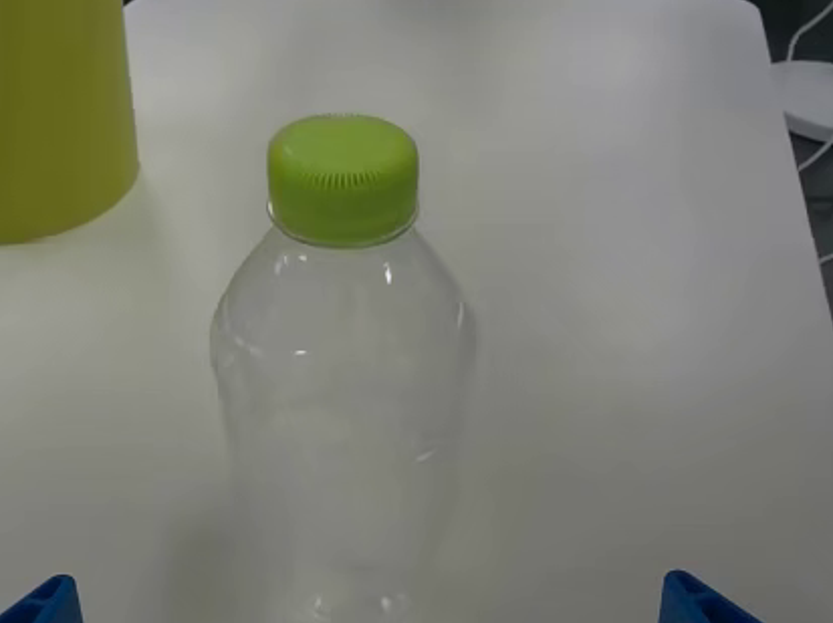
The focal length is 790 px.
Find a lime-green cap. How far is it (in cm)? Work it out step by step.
Position in the image: (319, 180)
Edge pixels: (269, 181), (416, 181)
Span in pixels = 416 − 269 = 147 px
Actual span ≈ 2.9 cm
Distance = focal length × actual span ÷ span in pixels = 790 × 2.9 ÷ 147 = 15.6 cm
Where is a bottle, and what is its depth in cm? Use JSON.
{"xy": [343, 369], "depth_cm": 17.1}
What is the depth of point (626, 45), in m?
0.717
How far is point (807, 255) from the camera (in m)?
0.484
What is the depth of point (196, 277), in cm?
46.2
